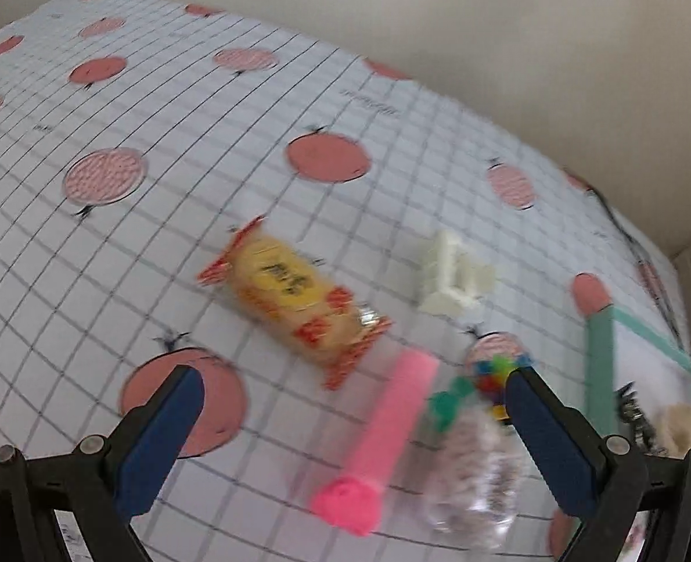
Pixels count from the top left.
The real-world distance between the tablecloth at column 63, row 274 and the spot at pixel column 227, row 407 is approximately fourteen centimetres.
The z-distance from the camera to the pink tube at column 383, row 442 is sixteen centimetres.
When the spot at pixel column 227, row 407 and the spot at pixel column 600, row 110 are compared by distance to the camera, the closer is the spot at pixel column 227, row 407.
